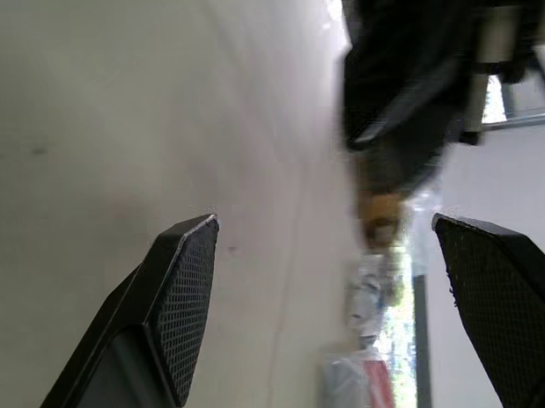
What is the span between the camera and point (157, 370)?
0.204ft

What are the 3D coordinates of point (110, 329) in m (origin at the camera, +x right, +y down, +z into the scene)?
(-0.027, 0.021, 0.056)

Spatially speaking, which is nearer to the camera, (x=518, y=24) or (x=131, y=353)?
(x=131, y=353)

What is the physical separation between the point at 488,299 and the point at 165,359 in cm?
6.7

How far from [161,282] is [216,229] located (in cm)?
3.9

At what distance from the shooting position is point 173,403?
67 millimetres

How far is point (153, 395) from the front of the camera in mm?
63

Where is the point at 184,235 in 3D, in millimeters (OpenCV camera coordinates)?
(-19, 7, 76)

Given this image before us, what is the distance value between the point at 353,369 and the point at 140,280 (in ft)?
1.05

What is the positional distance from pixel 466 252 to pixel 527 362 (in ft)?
0.09

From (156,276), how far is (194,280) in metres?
0.01

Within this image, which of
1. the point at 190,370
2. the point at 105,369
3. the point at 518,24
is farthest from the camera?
the point at 518,24

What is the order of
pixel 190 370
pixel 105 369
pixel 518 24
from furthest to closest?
1. pixel 518 24
2. pixel 190 370
3. pixel 105 369

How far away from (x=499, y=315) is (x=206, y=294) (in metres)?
0.07

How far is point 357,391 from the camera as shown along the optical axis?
12.74 inches

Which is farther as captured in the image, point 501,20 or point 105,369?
point 501,20

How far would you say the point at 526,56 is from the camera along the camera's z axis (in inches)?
4.38

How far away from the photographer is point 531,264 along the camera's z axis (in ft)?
0.22

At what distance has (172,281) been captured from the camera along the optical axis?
6.5 cm

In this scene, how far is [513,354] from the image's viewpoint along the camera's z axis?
6.6 centimetres

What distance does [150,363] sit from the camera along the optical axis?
2.40 inches

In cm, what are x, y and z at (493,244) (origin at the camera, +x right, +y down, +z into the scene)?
(4.7, 0.9, 7.3)

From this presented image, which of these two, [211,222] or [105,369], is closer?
[105,369]
